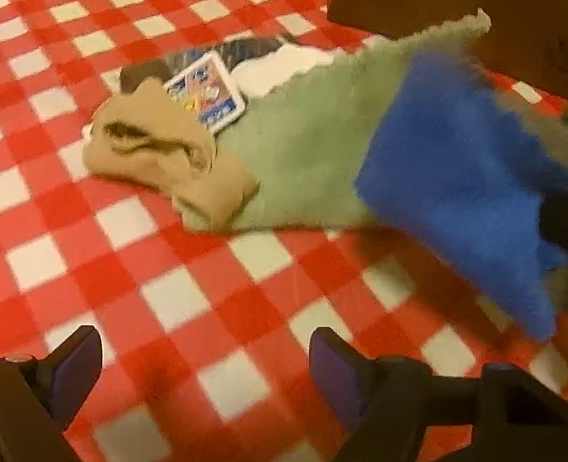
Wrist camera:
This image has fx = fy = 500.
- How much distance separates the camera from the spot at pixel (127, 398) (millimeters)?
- I'd say 210 millimeters.
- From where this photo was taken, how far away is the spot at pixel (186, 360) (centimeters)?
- Maybe 22.7 centimeters.
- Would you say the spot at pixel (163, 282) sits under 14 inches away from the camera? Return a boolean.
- True
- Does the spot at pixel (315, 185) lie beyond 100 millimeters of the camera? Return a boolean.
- True
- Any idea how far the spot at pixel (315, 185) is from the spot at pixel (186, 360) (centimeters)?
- The distance is about 11.8 centimeters.
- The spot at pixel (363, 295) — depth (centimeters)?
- About 27.2 centimeters.
